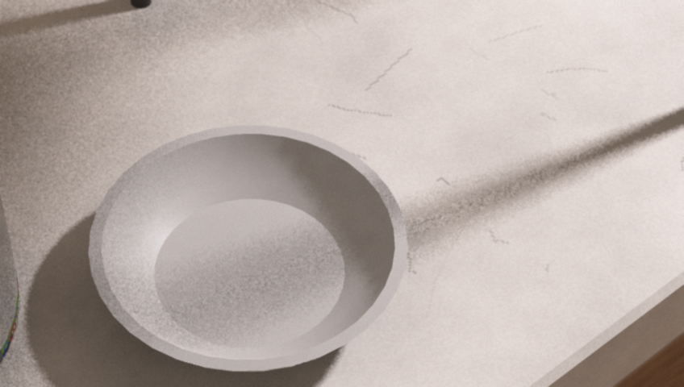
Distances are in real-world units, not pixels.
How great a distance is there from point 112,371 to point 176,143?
6.1cm

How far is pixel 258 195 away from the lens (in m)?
0.408

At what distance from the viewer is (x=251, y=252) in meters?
0.396

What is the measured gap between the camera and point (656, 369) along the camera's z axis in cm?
153.5

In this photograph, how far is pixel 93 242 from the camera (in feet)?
1.254

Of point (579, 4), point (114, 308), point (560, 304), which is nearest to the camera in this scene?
point (114, 308)

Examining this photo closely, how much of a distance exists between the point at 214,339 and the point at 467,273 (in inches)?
2.58

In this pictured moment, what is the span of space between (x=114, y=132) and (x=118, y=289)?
6.4 cm

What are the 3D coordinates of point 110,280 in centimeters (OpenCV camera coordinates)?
(-5.4, 2.0, 37.7)

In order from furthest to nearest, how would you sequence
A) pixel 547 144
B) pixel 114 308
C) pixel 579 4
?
pixel 579 4 → pixel 547 144 → pixel 114 308

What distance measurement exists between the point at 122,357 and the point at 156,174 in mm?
48

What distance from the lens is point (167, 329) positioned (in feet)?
1.237

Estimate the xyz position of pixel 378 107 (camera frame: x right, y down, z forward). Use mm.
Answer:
(10, -23, 436)

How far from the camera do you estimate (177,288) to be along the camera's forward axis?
0.389m

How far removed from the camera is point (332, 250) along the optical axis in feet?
1.304

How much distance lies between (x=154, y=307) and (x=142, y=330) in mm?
17

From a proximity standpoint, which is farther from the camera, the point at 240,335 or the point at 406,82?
the point at 406,82

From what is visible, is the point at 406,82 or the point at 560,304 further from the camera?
the point at 406,82

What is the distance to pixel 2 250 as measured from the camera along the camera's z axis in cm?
35.7

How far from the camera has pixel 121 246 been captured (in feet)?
1.275

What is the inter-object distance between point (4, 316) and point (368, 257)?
3.43 inches

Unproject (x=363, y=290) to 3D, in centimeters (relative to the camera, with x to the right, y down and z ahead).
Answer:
(0.5, 2.3, 38.4)
